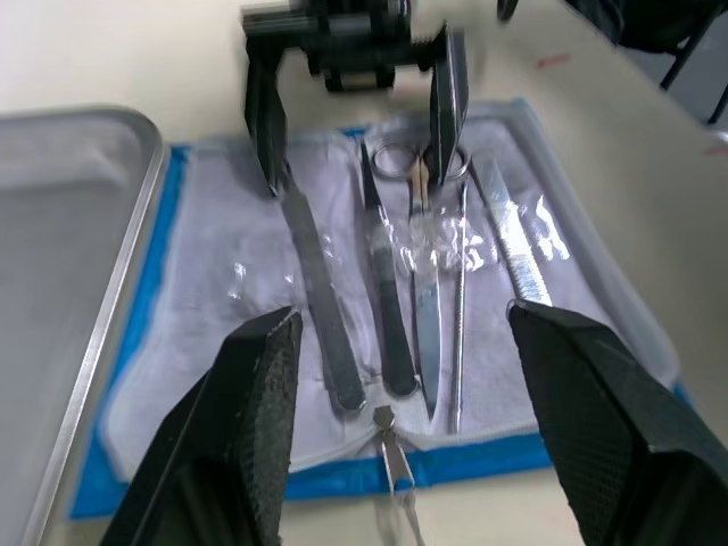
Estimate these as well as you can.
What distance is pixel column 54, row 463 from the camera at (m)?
0.138 m
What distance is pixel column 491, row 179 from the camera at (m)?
0.196 m
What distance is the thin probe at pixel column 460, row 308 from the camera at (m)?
0.161 m
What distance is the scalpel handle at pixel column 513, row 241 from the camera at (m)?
0.175 m
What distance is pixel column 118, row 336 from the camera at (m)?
0.162 m
